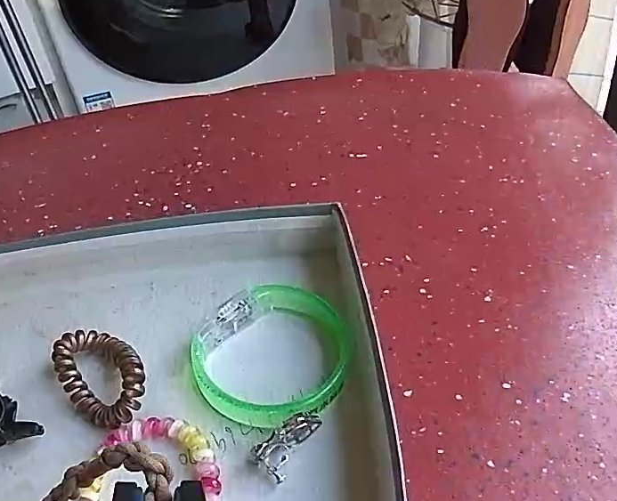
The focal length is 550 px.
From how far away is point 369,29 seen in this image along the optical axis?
4.049 ft

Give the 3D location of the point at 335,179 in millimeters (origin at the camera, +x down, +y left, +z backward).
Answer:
(-48, -19, -367)

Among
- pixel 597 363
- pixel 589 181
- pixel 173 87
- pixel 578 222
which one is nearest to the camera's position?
pixel 597 363

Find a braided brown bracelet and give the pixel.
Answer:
(92, 494)

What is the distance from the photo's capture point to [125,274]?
0.300 m

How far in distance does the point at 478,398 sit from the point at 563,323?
0.075m

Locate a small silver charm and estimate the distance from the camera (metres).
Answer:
(284, 445), 0.217 metres

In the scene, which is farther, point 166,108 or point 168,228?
point 166,108

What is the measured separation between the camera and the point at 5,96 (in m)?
1.118

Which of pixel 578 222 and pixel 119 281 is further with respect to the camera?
pixel 578 222

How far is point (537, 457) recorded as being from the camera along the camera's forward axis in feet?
0.739

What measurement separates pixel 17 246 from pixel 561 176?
36.9 cm

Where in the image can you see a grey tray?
(374, 380)

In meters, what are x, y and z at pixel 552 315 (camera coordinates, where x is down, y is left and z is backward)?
(0.028, -0.138, -0.284)

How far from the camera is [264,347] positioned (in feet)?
0.863

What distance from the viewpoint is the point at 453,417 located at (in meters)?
0.240

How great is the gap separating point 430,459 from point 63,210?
287 millimetres

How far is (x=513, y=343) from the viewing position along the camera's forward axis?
0.270 meters

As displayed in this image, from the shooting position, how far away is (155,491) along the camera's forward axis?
0.115 meters

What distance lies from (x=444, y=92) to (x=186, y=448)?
367 mm
